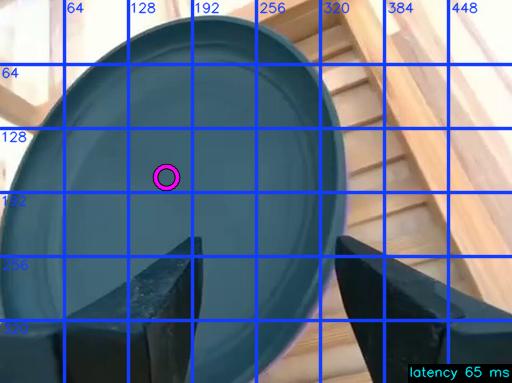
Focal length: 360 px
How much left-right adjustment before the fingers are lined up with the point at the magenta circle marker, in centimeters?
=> left 5.0
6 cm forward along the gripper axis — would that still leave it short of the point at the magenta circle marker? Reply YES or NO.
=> YES
